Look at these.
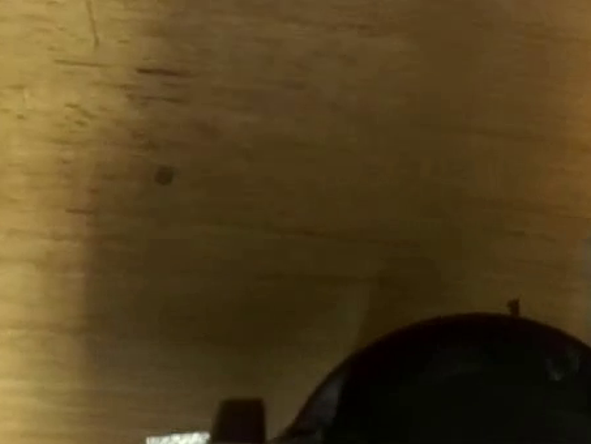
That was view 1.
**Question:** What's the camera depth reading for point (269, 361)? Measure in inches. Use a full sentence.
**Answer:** From where the picture was taken, point (269, 361) is about 9.3 inches away.

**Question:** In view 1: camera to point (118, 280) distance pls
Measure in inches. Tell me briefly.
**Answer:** Along the camera's viewing axis, point (118, 280) is 9.1 inches out.

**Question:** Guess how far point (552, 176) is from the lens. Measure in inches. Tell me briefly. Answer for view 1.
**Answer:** Measured from the camera, point (552, 176) is 9.3 inches away.

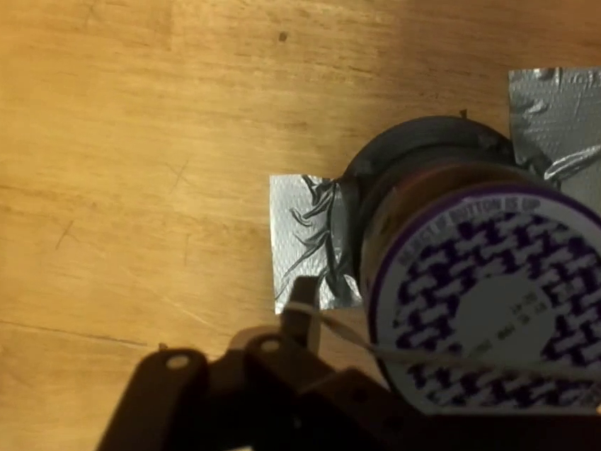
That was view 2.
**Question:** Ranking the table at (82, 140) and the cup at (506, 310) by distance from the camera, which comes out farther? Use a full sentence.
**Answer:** As for the table at (82, 140) and the cup at (506, 310), the farther away is the table.

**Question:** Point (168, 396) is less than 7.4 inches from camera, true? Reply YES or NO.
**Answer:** YES

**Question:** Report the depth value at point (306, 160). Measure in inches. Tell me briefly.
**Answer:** The camera sees point (306, 160) at a depth of 10.0 inches.

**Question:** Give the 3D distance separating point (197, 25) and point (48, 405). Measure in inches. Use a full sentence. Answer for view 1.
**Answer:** A straight line from point (197, 25) to point (48, 405) would be 3.9 inches long.

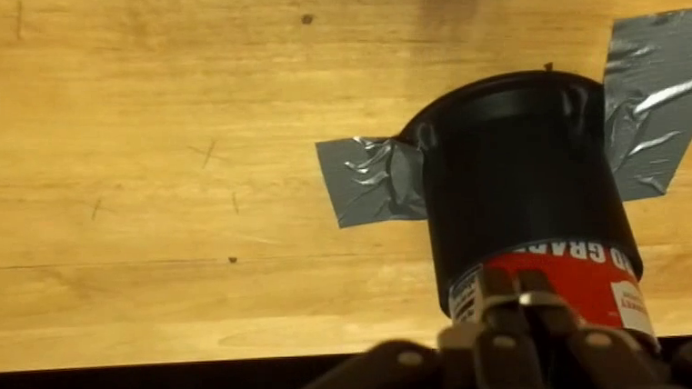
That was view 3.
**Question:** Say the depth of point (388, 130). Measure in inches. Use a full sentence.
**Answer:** The estimated depth of point (388, 130) from the camera is 11.1 inches.

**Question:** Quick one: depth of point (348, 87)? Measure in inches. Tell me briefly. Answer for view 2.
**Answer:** Point (348, 87) sits 9.6 inches from the camera.

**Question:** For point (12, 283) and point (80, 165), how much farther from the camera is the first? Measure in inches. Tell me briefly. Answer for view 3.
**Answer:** The range offset of point (12, 283) beyond point (80, 165) is 3.2 inches.

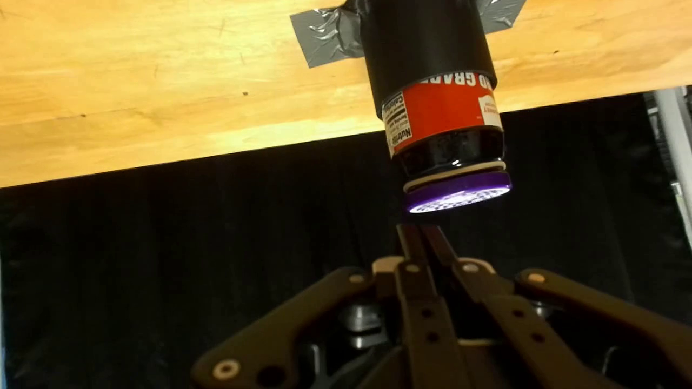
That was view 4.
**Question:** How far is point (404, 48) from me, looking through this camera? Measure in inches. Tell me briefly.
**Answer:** The camera sees point (404, 48) at a depth of 9.1 inches.

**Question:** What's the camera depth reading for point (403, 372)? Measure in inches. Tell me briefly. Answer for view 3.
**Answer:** Point (403, 372) appears at a camera distance of 4.5 inches.

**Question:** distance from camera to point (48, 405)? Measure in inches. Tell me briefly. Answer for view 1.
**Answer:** The image puts point (48, 405) at a depth of 9.2 inches.

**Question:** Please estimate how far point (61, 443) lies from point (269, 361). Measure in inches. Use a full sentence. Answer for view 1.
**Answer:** Point (269, 361) lies at a distance from point (61, 443) of about 2.2 inches.

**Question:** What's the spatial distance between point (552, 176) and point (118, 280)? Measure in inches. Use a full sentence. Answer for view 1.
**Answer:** Taking depth into account, point (552, 176) and point (118, 280) are 4.3 inches apart.

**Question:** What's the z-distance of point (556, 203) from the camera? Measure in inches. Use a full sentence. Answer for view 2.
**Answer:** The estimated depth of point (556, 203) from the camera is 4.6 inches.

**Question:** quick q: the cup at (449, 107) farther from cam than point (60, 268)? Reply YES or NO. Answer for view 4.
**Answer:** NO

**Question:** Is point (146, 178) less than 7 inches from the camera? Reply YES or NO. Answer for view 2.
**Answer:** NO

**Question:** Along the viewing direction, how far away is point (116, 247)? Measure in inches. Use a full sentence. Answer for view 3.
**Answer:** From the look of it, point (116, 247) is 13.7 inches from the camera.

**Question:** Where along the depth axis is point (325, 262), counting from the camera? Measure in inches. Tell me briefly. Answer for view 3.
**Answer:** Point (325, 262) has a depth from the camera of 14.7 inches.

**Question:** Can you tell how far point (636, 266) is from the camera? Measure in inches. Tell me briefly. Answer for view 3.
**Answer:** The camera's distance to point (636, 266) comes out to 9.6 inches.

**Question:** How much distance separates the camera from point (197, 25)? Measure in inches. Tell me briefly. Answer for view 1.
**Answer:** Measured from the camera, point (197, 25) is 8.9 inches away.

